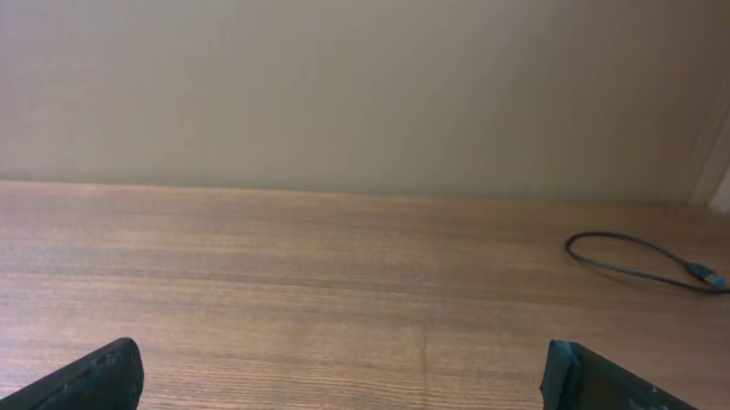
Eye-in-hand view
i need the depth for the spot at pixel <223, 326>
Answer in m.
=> 0.366 m
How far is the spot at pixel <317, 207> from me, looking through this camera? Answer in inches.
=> 23.2 in
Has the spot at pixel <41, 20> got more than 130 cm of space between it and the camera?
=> no
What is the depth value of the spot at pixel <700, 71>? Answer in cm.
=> 58.3 cm
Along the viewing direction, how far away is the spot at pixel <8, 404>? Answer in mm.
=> 61 mm
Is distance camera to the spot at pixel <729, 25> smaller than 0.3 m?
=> no
